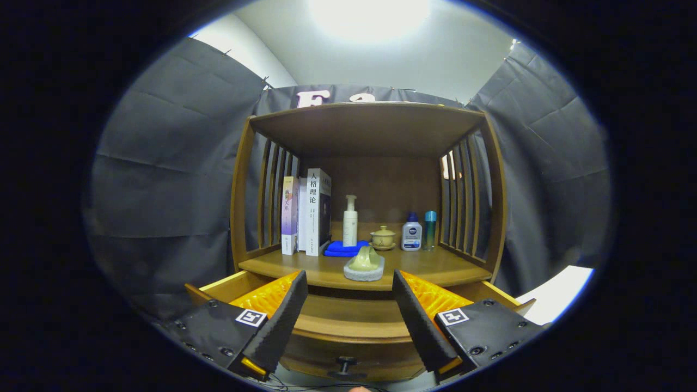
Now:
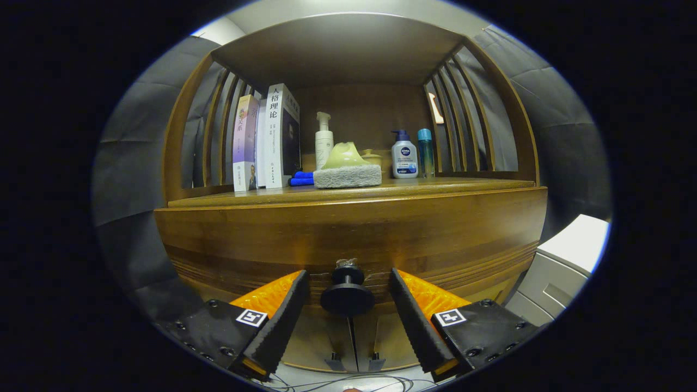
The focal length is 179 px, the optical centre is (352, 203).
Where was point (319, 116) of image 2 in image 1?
[348, 197]
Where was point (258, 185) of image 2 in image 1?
[299, 249]
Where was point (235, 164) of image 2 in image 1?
[283, 235]
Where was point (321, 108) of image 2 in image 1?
[349, 181]
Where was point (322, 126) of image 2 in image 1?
[349, 206]
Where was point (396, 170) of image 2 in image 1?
[403, 244]
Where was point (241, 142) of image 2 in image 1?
[288, 219]
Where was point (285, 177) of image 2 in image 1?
[320, 248]
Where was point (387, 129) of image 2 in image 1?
[403, 203]
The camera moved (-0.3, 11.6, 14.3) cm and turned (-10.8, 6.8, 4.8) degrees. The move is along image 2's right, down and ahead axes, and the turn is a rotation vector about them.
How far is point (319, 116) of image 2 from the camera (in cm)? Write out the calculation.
In image 1: (348, 197)
Lens distortion: too large to triangulate
Depth by eye: about 36.6 cm
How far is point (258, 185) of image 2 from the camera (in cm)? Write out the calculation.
In image 1: (299, 249)
Lens distortion: too large to triangulate
Depth by eye: about 33.1 cm
